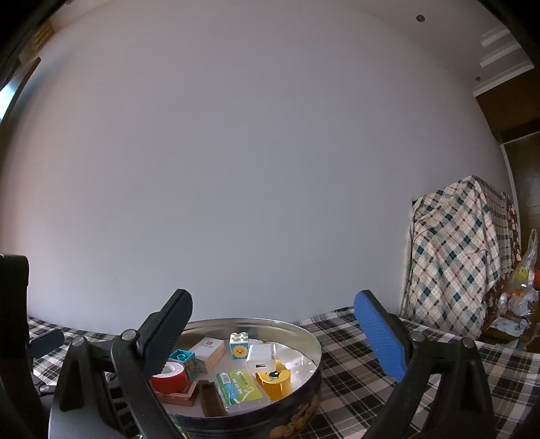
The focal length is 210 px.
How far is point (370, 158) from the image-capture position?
0.540 meters

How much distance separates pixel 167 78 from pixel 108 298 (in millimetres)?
581

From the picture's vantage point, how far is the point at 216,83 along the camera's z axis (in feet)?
1.406

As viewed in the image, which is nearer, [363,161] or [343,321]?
[343,321]

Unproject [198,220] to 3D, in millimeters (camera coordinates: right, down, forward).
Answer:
(-156, -27, 422)

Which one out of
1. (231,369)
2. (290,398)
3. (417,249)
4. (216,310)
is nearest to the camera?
(290,398)

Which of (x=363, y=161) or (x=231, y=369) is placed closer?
(x=231, y=369)

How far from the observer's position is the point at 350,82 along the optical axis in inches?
21.11

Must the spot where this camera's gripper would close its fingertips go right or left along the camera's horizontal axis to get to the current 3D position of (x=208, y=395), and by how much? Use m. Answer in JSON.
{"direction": "left", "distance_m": 0.076}

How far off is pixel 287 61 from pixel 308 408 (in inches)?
30.55

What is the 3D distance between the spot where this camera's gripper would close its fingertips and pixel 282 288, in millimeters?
341

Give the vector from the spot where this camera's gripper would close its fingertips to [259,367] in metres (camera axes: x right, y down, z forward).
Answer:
(-0.017, 0.130, 0.087)

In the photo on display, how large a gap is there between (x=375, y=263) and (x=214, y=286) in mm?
429

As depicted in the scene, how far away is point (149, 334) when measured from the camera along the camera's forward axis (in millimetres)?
63

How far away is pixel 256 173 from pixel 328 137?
0.231 meters

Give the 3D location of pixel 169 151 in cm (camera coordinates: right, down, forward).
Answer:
(-23.5, -18.5, 40.8)

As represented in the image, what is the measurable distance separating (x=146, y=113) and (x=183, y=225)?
0.312 metres

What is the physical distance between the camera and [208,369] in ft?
0.831

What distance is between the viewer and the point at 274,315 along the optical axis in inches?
17.70

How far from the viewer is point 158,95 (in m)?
0.391

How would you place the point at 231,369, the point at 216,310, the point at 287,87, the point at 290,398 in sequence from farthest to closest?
the point at 287,87, the point at 216,310, the point at 231,369, the point at 290,398

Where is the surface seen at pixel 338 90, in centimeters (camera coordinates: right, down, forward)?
(21.0, -45.1, 52.0)

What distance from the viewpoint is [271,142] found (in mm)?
466

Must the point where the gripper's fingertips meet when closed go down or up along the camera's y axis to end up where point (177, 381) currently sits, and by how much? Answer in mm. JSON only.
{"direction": "down", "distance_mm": 140}

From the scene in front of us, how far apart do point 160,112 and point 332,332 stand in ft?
2.124

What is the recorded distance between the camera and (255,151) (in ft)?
1.498
